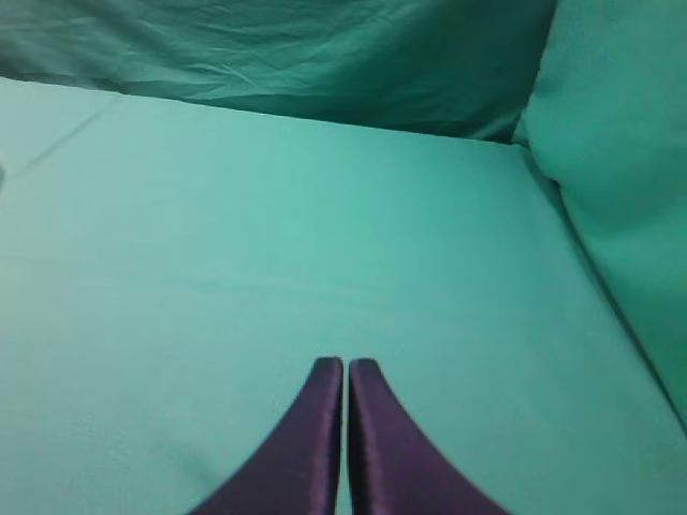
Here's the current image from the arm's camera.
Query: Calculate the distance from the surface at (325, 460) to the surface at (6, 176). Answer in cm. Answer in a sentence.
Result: The surface at (6, 176) lies at a distance from the surface at (325, 460) of about 54.1 cm.
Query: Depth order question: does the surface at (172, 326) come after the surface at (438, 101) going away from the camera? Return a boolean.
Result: False
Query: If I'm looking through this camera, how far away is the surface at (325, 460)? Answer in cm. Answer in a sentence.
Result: The estimated depth of the surface at (325, 460) from the camera is 7.6 cm.
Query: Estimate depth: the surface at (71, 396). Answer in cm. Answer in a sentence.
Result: The surface at (71, 396) is at a depth of 32.0 cm.
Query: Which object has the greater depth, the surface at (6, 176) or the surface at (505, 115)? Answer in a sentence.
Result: Comparing the surface at (505, 115) and the surface at (6, 176), the more distant object is the surface at (505, 115).
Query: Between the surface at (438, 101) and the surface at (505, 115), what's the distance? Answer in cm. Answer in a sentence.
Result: Going straight from the surface at (438, 101) to the surface at (505, 115) covers 8.6 cm.
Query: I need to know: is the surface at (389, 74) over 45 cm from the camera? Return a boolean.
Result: True
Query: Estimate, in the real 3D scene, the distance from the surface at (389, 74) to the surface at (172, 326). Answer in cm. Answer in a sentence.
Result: Taking depth into account, the surface at (389, 74) and the surface at (172, 326) are 42.7 cm apart.
